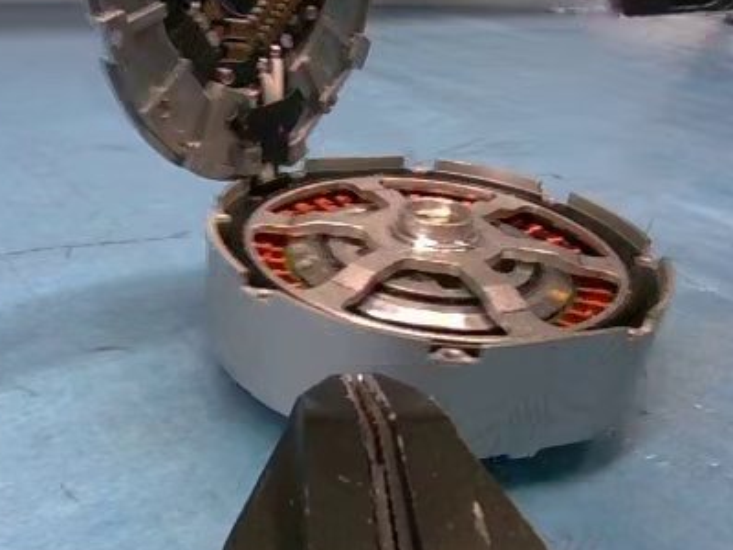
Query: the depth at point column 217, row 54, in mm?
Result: 164 millimeters.
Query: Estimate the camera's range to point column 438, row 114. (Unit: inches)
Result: 15 inches.
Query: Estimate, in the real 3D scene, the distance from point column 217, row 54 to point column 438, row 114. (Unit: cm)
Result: 23 centimeters.
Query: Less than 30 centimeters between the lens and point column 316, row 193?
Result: Yes.
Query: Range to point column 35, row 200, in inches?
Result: 9 inches.
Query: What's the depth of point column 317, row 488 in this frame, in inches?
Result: 3 inches.
